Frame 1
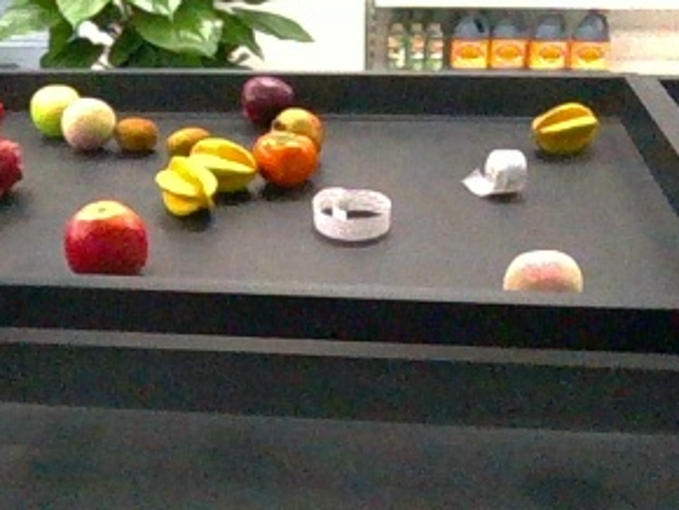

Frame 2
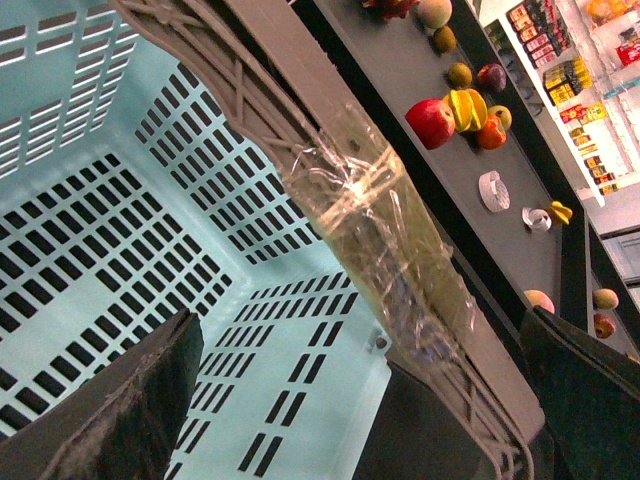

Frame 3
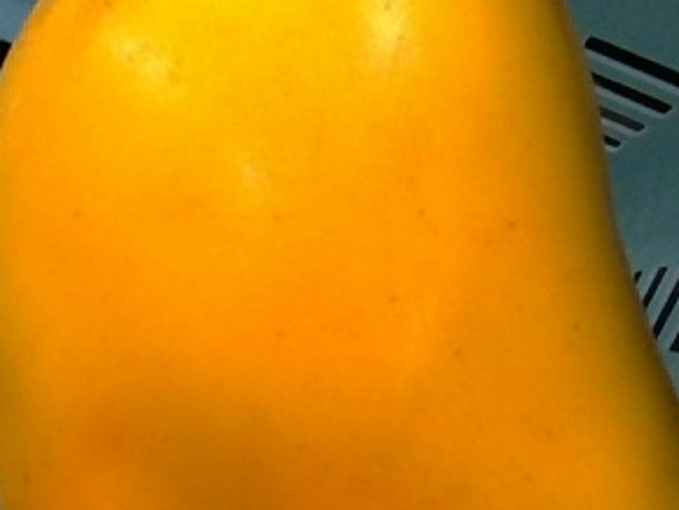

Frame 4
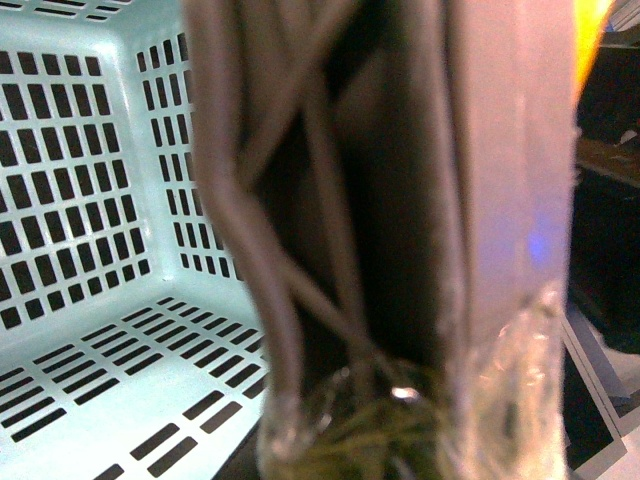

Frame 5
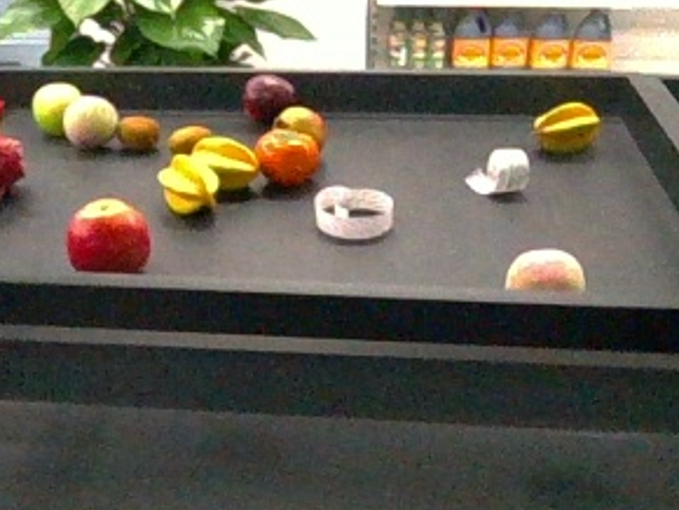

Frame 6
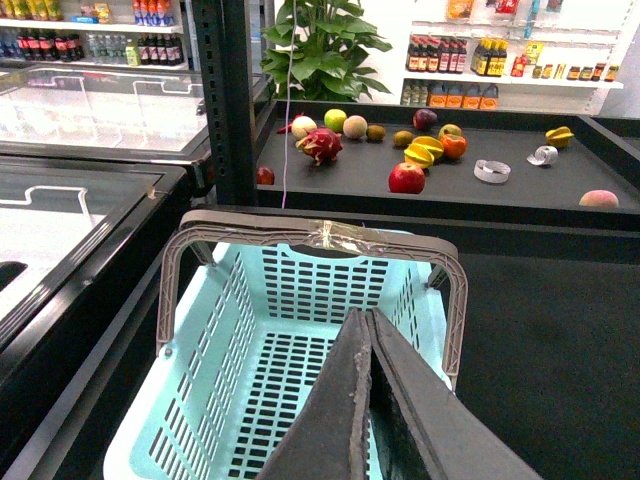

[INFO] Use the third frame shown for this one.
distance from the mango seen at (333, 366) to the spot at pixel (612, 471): 2.0 centimetres
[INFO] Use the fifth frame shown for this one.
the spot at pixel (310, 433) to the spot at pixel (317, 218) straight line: 45.4 centimetres
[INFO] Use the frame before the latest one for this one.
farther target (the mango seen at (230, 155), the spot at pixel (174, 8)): The spot at pixel (174, 8)
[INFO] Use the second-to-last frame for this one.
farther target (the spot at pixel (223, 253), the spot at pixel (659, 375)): The spot at pixel (223, 253)
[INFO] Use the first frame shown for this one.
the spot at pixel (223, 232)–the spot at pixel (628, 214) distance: 52.2 centimetres
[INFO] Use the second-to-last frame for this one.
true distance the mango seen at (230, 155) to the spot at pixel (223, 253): 20.3 centimetres
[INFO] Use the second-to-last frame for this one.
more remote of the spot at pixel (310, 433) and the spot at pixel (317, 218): The spot at pixel (317, 218)
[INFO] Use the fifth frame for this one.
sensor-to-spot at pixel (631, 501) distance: 74.1 centimetres
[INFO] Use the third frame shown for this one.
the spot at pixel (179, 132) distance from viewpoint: 6.3 centimetres
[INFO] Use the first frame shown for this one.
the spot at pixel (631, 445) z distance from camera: 80.0 centimetres
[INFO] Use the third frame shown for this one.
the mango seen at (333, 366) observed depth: 6.1 centimetres
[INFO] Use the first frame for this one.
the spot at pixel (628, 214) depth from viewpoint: 122.9 centimetres
